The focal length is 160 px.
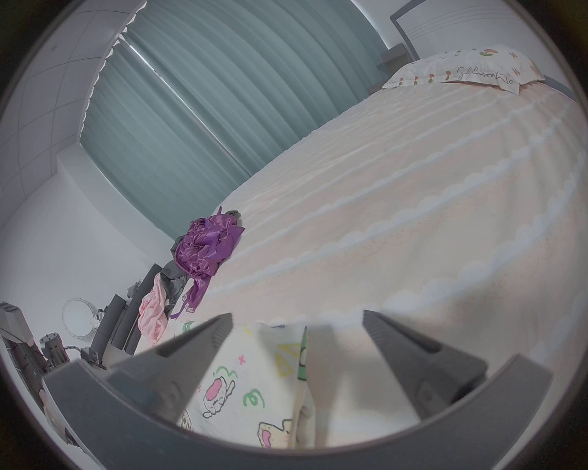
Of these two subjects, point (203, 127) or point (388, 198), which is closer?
point (388, 198)

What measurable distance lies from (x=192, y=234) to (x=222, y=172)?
3.823 ft

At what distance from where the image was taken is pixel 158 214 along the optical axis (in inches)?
67.09

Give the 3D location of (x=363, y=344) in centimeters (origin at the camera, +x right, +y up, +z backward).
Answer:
(4.9, -7.6, -9.3)

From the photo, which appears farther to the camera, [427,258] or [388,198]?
[388,198]

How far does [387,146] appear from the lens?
23.5 cm

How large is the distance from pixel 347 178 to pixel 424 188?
132 millimetres

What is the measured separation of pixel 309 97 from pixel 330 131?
731mm

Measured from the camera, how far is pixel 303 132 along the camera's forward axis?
1179 millimetres

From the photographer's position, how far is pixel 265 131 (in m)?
1.182

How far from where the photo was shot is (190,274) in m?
0.353

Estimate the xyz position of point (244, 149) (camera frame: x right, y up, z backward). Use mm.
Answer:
(-442, 772, -1277)

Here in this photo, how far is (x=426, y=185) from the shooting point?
0.137m

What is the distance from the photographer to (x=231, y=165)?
1.366 m

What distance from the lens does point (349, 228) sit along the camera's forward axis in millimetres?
174

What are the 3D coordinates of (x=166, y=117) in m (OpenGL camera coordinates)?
(-1.203, 1.112, -1.014)

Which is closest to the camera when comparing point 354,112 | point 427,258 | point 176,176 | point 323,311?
point 427,258

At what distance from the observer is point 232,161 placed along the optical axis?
1342 mm

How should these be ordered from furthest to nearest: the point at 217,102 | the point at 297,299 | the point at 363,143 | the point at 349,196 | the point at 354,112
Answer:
the point at 217,102, the point at 354,112, the point at 363,143, the point at 349,196, the point at 297,299

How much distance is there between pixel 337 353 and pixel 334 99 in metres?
1.497

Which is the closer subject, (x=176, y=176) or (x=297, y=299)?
(x=297, y=299)

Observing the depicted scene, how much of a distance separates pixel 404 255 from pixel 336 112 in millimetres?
1411

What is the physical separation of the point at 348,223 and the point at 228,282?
0.759 feet
